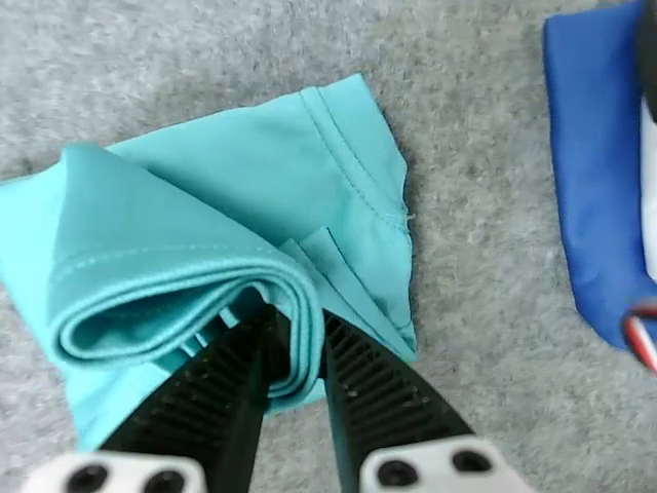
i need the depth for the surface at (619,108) Looks like 19.6 cm.
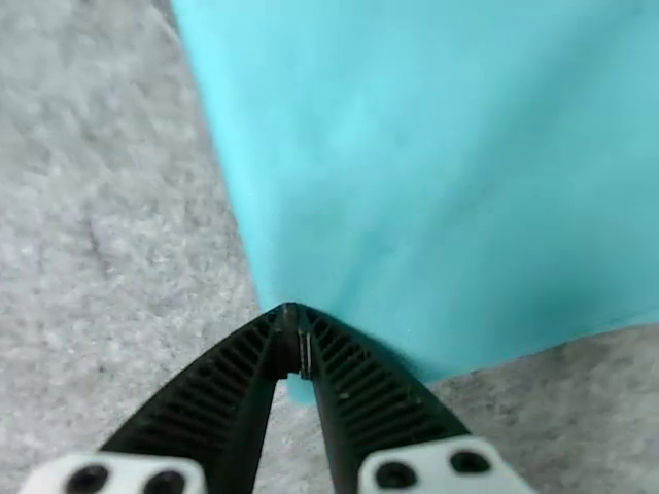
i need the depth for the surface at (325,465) Looks like 15.3 cm.
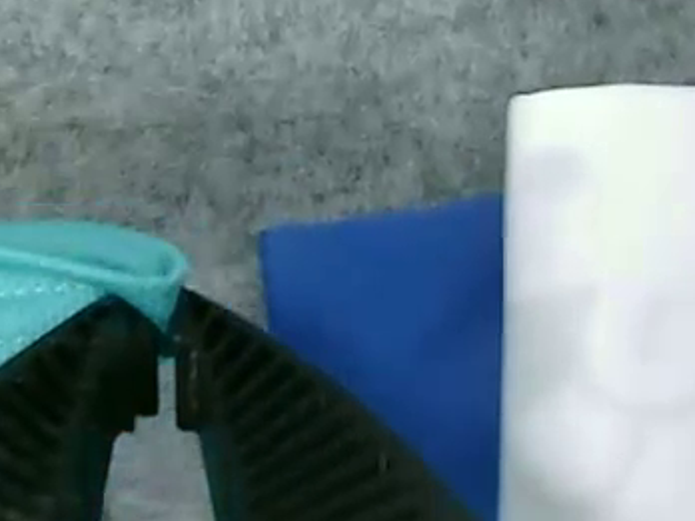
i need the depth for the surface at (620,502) Looks like 14.0 cm.
